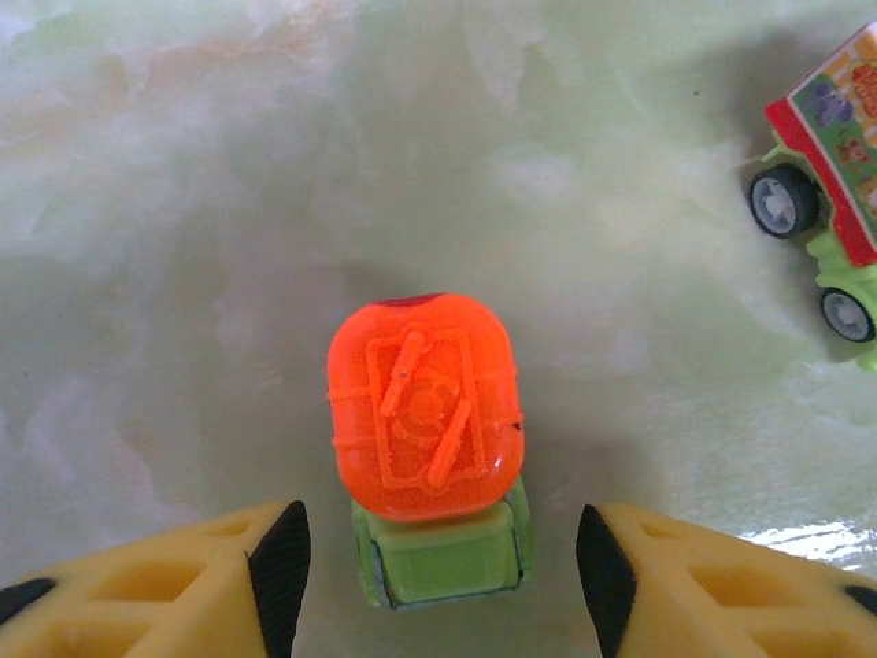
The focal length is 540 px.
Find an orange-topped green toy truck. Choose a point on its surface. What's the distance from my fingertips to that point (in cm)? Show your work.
Where the fingertips would meet: at (444, 497), depth ≈ 9.5 cm
Orange-topped green toy truck: at (428, 417), depth ≈ 6.8 cm
Ahead = object depth − fingertip depth = 6.8 − 9.5 = -2.7 cm
Right of the fingertips ≈ -0.2 cm
Down from the fingertips ≈ -1.9 cm
Total distance = √(ahead² + right² + down²) = √((-2.7)² + (-0.2)² + (-1.9)²) = 3.3 cm
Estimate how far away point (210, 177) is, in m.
0.109
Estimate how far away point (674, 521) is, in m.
0.081
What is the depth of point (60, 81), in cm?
11.3
